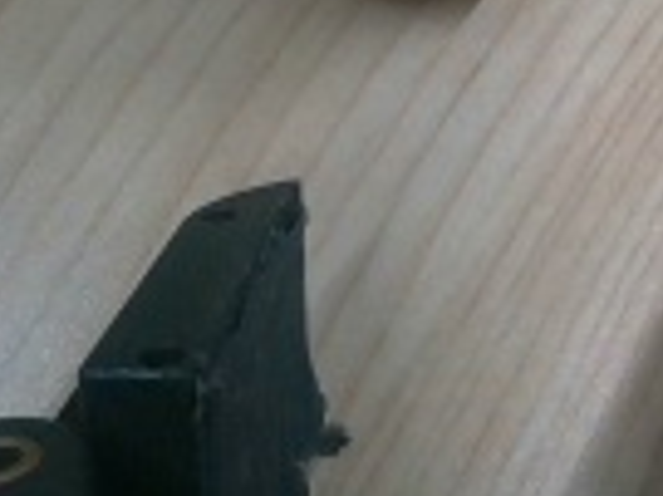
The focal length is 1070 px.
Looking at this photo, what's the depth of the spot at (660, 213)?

11 centimeters

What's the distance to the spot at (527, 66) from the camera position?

12 centimeters

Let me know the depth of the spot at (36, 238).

12 centimeters

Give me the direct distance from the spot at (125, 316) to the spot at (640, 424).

6 centimeters

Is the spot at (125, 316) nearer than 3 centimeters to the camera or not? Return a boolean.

false

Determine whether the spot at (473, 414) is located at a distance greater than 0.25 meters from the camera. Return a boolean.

false

